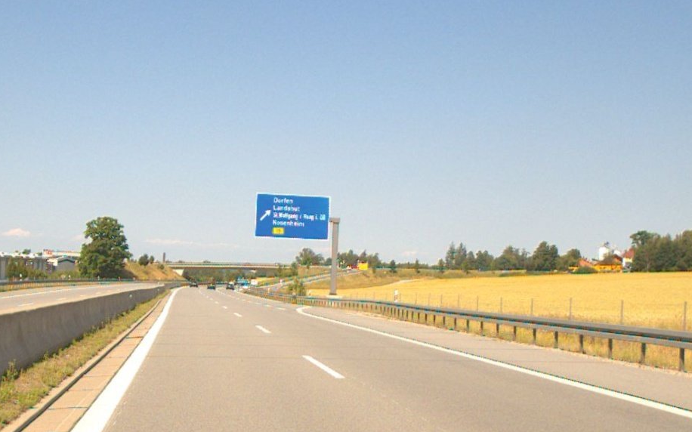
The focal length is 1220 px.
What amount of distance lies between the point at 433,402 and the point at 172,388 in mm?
3813

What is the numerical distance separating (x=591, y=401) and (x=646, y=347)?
9792 millimetres

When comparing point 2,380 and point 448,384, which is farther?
point 448,384

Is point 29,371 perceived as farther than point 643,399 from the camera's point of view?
Yes

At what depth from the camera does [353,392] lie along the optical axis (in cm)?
1717

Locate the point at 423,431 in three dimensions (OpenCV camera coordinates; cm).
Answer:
(80, 214, 1276)

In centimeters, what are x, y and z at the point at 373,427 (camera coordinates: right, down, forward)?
(30, 216, 1314)

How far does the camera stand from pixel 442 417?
14.2 metres

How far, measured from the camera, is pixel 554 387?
1878cm

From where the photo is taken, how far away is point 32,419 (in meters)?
13.3

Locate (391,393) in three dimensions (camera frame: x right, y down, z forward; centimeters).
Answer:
(63, 238, 1722)

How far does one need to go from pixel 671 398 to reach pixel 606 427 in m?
3.99

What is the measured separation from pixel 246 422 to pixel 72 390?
4.94 metres

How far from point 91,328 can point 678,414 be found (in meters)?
19.7

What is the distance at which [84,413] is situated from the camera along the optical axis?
14.0 m

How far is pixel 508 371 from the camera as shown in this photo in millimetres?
21770

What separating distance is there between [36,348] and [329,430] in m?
9.63

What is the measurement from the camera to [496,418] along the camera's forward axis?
46.8 ft

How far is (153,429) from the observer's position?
12.4 meters

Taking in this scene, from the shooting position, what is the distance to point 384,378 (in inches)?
774
